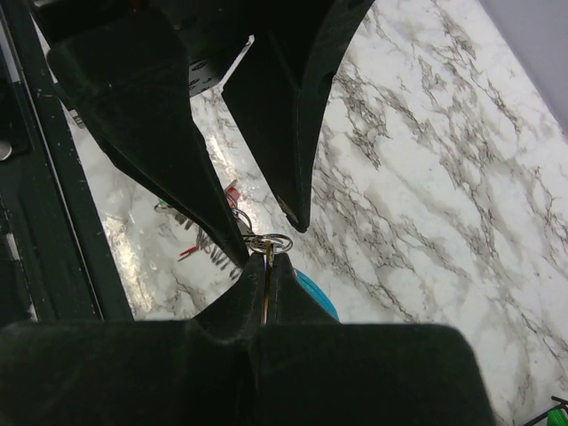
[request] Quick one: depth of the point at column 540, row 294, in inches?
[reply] 19.2 inches.
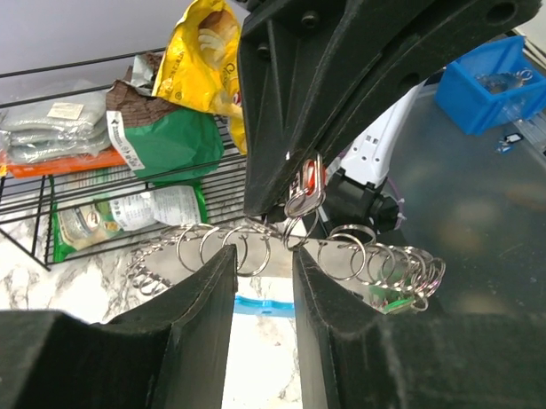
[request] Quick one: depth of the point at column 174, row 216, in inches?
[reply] 22.4 inches.
